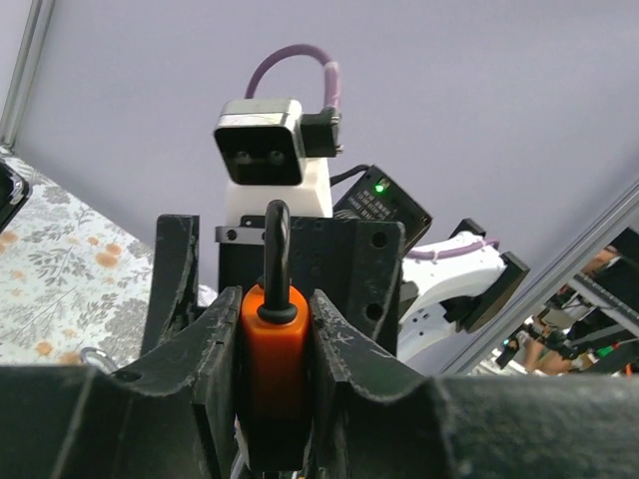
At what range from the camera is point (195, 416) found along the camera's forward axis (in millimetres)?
64

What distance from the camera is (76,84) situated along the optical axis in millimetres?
802

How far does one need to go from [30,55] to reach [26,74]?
0.039 metres

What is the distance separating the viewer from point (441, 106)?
0.726 metres

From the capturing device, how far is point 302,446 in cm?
12.2

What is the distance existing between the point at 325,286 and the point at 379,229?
0.125 feet

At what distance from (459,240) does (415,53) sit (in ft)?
1.193

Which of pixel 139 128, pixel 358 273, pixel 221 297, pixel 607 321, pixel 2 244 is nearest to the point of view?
pixel 221 297

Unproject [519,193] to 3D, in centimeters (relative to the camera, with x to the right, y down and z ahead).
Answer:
(33.5, -7.8, 75.4)

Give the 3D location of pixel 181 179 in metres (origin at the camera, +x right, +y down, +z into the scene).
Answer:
(-0.277, -0.121, 0.835)

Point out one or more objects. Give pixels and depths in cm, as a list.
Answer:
- orange padlock [275,344]: 11.2 cm

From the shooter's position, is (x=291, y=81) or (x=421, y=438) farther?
(x=291, y=81)

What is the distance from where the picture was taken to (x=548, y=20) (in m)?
0.668

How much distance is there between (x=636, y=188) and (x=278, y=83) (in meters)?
0.603

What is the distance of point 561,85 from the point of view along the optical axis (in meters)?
0.693

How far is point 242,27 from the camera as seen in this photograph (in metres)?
0.728

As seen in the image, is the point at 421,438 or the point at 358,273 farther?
the point at 358,273

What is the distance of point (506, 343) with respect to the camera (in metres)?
1.330
